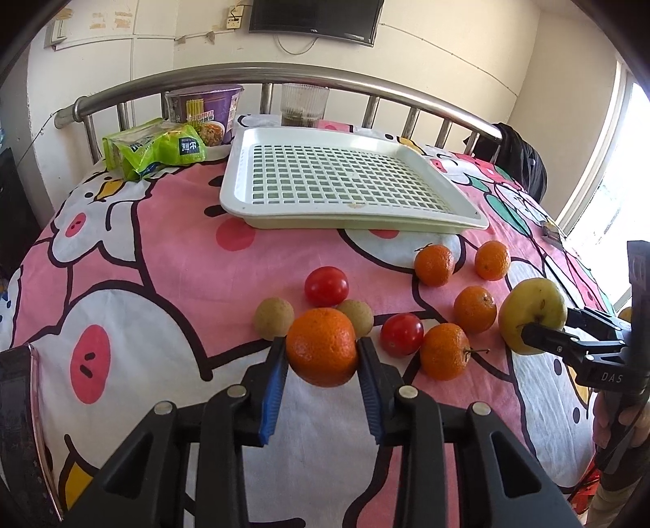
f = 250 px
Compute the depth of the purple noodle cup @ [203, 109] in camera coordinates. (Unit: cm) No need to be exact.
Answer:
28 centimetres from the camera.
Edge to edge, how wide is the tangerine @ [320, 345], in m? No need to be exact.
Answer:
0.03 metres wide.
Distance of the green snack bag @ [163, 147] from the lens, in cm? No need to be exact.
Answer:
The green snack bag @ [163, 147] sits about 25 centimetres away.
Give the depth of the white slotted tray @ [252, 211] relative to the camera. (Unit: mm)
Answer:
Its depth is about 186 millimetres.
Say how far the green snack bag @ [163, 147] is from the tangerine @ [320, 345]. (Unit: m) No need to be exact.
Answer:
approx 0.32 metres
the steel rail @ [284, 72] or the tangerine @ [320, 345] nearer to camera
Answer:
The tangerine is closer to the camera.
